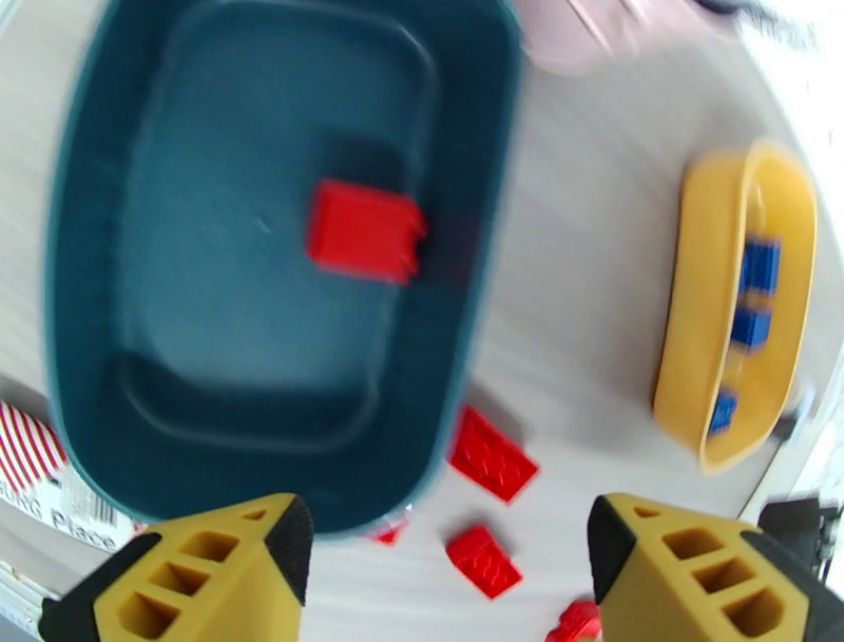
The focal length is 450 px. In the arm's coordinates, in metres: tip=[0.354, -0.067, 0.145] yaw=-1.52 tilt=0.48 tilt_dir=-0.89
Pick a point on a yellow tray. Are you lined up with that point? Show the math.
Yellow tray: pixel (686, 318)
Going straight down, the gripper lands at: (332, 357)
Gap right in the image ≈ 0.231 m
Gap up in the image ≈ 0.005 m
Image right, in the arm's axes = (cos(yaw), sin(yaw)) = (cos(-1.52), sin(-1.52)) = (0.051, -0.999)
Image up, in the arm's axes = (-sin(yaw), cos(yaw)) = (0.999, 0.051)
Move = gap right · image right + gap up · image up = 0.231 · (0.051, -0.999) + 0.005 · (0.999, 0.051) = (0.017, -0.231) m
Target = tip + move = (0.354, -0.067) + (0.017, -0.231) = (0.371, -0.298) m
Distance to move = √(0.017² + (-0.231)²) = 0.232 m
Lined up (within 0.02 m)? 0.232 ≥ 0.02, so no
